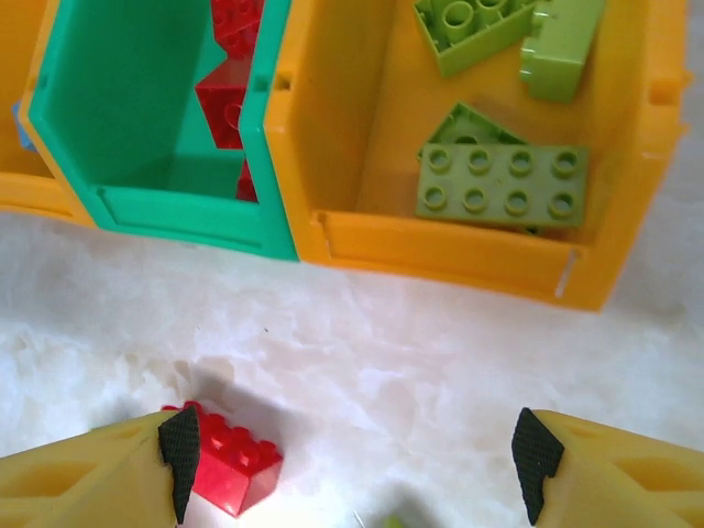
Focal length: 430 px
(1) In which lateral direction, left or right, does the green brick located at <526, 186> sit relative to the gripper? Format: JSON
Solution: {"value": "right"}
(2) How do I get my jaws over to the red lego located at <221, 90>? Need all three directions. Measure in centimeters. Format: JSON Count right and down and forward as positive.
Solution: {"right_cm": -5.7, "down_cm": -6.1, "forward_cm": 13.6}
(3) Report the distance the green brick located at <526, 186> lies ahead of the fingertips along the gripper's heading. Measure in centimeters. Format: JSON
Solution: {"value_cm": 9.6}
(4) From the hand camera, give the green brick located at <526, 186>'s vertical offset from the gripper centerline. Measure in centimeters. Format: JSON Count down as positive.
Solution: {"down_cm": -2.8}
